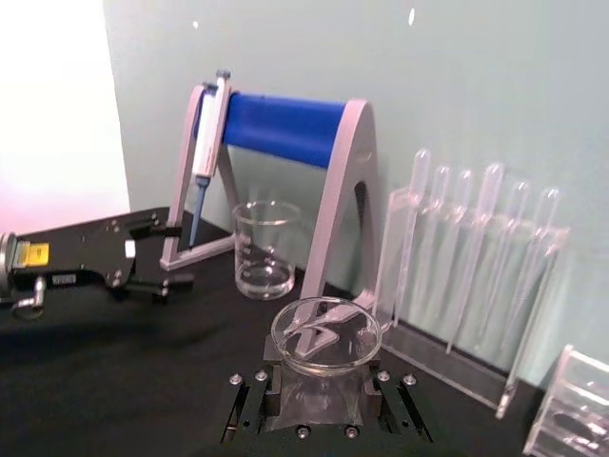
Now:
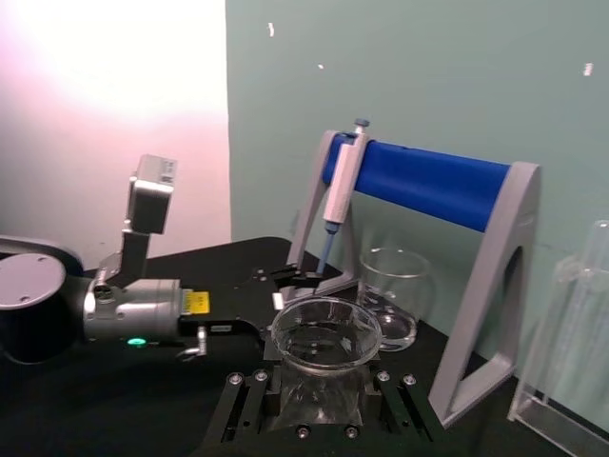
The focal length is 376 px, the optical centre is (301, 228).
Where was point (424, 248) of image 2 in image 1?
[301, 200]
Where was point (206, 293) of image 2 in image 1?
[46, 245]
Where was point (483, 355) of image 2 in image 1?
[353, 293]
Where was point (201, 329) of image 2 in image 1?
[38, 281]
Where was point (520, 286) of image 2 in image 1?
[371, 221]
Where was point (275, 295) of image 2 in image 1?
[127, 244]
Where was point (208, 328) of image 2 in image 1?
[48, 281]
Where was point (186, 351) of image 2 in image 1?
[20, 304]
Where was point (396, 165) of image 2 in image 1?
[256, 114]
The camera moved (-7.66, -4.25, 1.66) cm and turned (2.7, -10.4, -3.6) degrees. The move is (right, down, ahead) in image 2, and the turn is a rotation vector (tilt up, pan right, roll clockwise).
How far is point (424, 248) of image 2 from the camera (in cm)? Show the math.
In image 1: (301, 200)
Lens distortion: small
With the camera's turn undone = (301, 200) rotated by (-2.7, 10.4, 3.6) degrees = (371, 220)
Parallax in x = 371 - 424 = -53 px
Pixels from centre = 371 - 301 = 70 px
Depth = (focal length · move right - pixels from centre · move ahead) / parallax = (376 · (-7.66) - 70 · 1.66) / (-53) = (-2880.16 - 116.2) / (-53) = -2996.36 / (-53) = 56.5 cm
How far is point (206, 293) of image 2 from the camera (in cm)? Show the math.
In image 1: (46, 245)
Lens distortion: small
With the camera's turn undone = (46, 245) rotated by (-2.7, 10.4, 3.6) degrees = (134, 248)
Parallax in x = 134 - 206 = -72 px
Pixels from centre = 134 - 301 = -167 px
Depth = (focal length · move right - pixels from centre · move ahead) / parallax = (376 · (-7.66) - (-167) · 1.66) / (-72) = (-2880.16 - (-277.22)) / (-72) = -2602.94 / (-72) = 36.2 cm
